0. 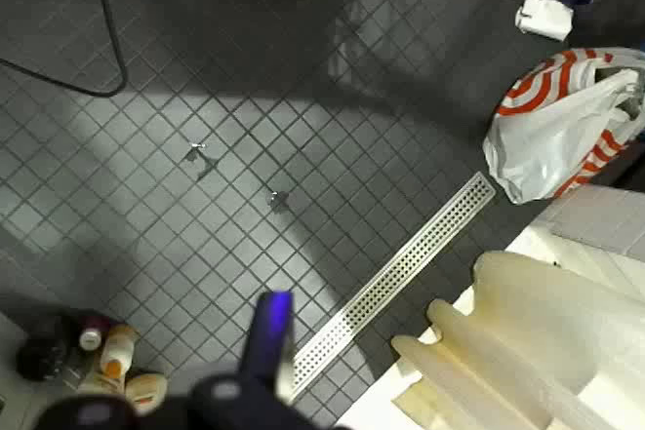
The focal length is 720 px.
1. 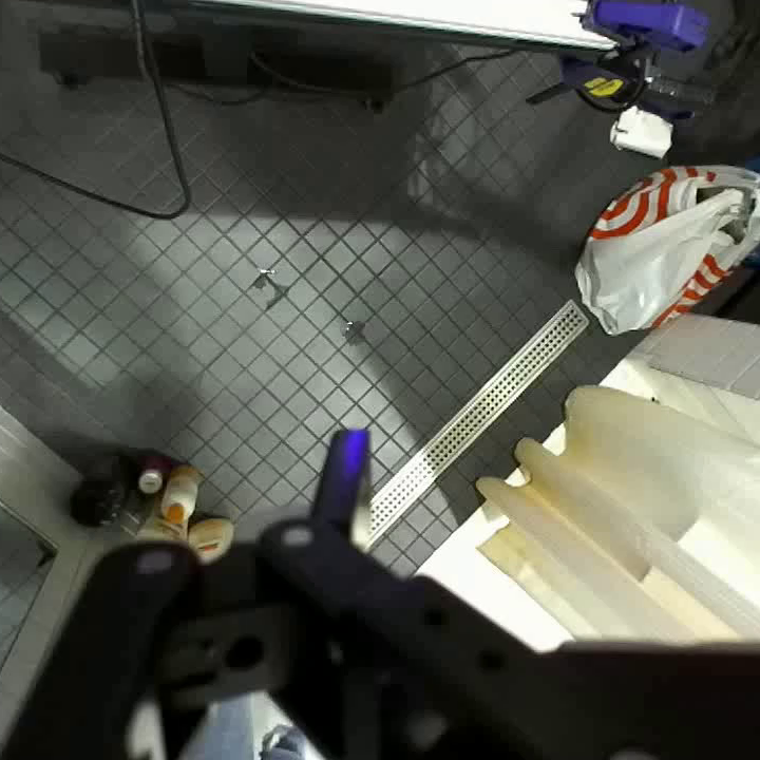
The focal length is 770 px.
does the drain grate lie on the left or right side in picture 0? right
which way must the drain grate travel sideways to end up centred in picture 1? left
